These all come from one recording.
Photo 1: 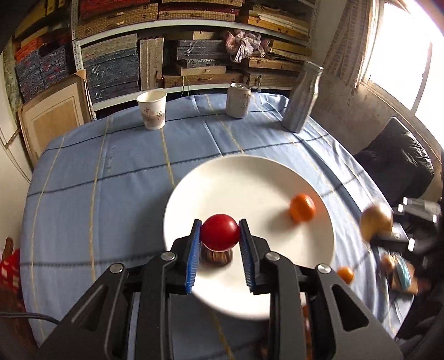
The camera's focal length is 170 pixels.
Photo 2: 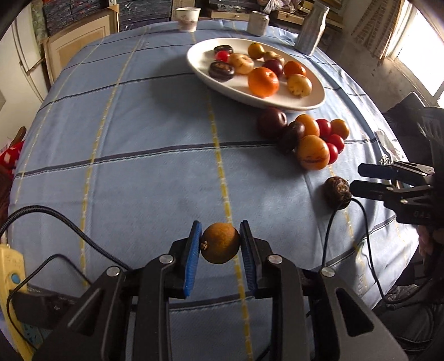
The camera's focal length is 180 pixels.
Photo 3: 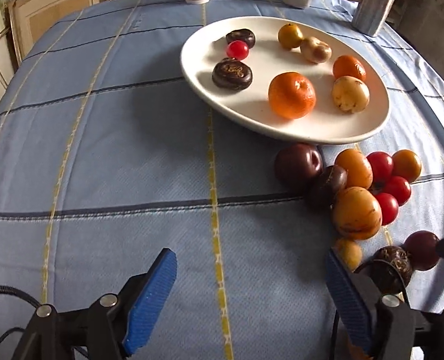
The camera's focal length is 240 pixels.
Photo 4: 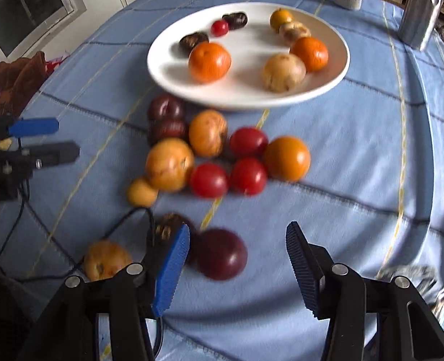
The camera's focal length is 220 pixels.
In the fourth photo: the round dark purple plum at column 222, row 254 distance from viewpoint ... 13.8 centimetres
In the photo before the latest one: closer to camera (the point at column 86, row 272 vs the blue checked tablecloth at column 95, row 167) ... The point at column 86, row 272
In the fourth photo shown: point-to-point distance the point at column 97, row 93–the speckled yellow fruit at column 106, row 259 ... 26.5 centimetres
